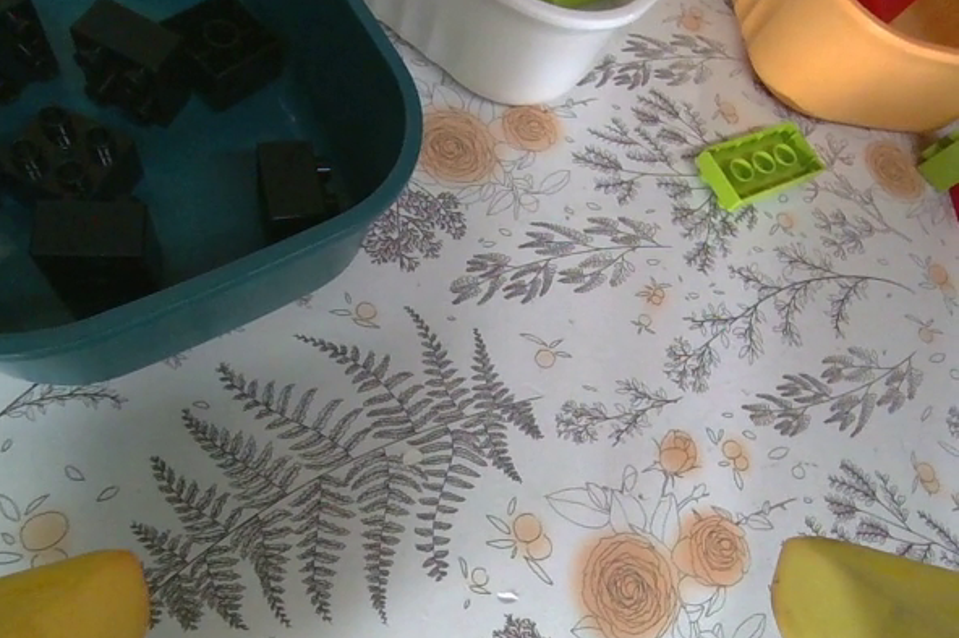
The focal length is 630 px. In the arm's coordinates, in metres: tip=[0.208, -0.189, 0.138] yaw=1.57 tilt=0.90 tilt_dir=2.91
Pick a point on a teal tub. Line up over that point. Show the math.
Teal tub: at (247, 280)
Spot straight below the gripper: (353, 601)
Offset right in the image ~ -0.040 m
Offset up in the image ~ 0.078 m
Image right, in the arm's axes = (cos(yaw), sin(yaw)) = (cos(1.57), sin(1.57)) = (0.001, 1.000)
Image up, in the arm's axes = (-sin(yaw), cos(yaw)) = (-1.000, 0.001)
Move = offset right * image right + offset up * image up = -0.040 * (0.001, 1.000) + 0.078 * (-1.000, 0.001) = (-0.078, -0.040) m
Goal = tip + move = (0.208, -0.189) + (-0.078, -0.040) = (0.130, -0.229) m
Distance to move = sqrt((-0.078)**2 + (-0.040)**2) = 0.088 m
Lined up before the move (within 0.02 m)? 0.088 >= 0.02, so no
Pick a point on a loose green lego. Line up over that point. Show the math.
Loose green lego: at (758, 164)
Spot straight below the gripper: (353, 601)
Offset right in the image ~ 0.192 m
Offset up in the image ~ 0.203 m
Image right, in the arm's axes = (cos(yaw), sin(yaw)) = (cos(1.57), sin(1.57)) = (0.001, 1.000)
Image up, in the arm's axes = (-sin(yaw), cos(yaw)) = (-1.000, 0.001)
Move = offset right * image right + offset up * image up = 0.192 * (0.001, 1.000) + 0.203 * (-1.000, 0.001) = (-0.203, 0.192) m
Goal = tip + move = (0.208, -0.189) + (-0.203, 0.192) = (0.005, 0.003) m
Distance to move = sqrt((-0.203)**2 + 0.192**2) = 0.279 m
Lined up before the move (within 0.02 m)? 0.279 >= 0.02, so no
